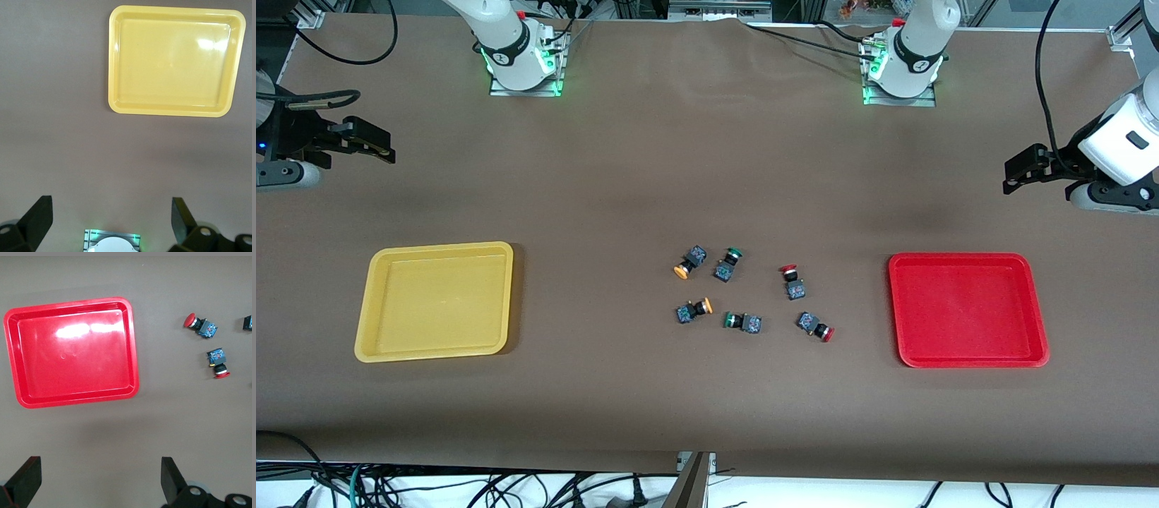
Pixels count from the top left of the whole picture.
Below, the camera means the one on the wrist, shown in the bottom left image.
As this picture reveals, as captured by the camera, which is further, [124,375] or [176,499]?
[124,375]

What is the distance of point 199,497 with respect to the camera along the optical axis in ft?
0.330

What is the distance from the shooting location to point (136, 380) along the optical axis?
1.780ft

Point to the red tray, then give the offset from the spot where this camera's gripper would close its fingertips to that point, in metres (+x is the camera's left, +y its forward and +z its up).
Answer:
[70, 356], offset (0.131, 0.387, 0.134)

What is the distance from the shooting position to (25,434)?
22.47 inches

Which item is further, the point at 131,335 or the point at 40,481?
the point at 131,335

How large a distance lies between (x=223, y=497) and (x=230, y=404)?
0.292 m

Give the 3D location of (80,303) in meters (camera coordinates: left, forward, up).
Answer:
(0.113, 0.504, 0.196)

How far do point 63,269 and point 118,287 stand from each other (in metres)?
0.149

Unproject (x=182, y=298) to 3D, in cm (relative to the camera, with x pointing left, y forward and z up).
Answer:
(-15.0, 55.2, 22.2)

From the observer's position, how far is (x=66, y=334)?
541 millimetres

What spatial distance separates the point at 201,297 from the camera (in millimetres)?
555

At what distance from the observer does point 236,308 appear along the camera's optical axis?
1.856 feet

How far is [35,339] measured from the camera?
1.761 feet

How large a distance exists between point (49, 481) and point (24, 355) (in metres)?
0.381

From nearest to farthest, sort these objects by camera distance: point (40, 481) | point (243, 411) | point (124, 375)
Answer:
point (40, 481)
point (124, 375)
point (243, 411)

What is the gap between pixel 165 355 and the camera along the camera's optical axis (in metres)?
0.569

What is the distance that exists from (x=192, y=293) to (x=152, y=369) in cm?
22.6
